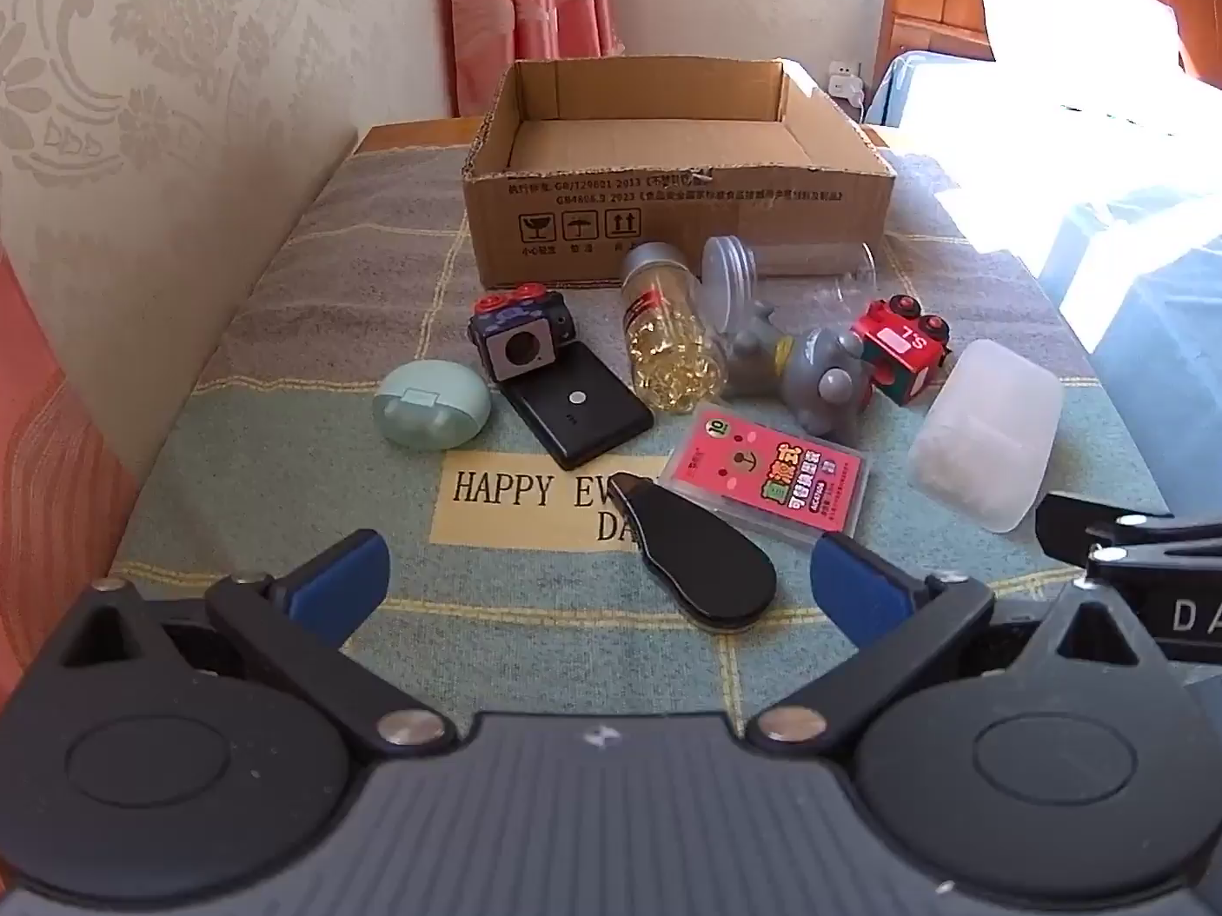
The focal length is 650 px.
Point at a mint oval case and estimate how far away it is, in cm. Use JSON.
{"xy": [431, 405], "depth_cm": 29.7}
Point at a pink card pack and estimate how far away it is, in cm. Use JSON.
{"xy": [770, 478], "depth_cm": 27.7}
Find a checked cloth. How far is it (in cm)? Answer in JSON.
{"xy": [521, 633], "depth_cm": 23.8}
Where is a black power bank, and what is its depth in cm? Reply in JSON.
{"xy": [577, 412], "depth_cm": 31.0}
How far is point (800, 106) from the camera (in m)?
0.499
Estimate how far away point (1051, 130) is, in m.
0.917
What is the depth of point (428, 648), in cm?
23.3
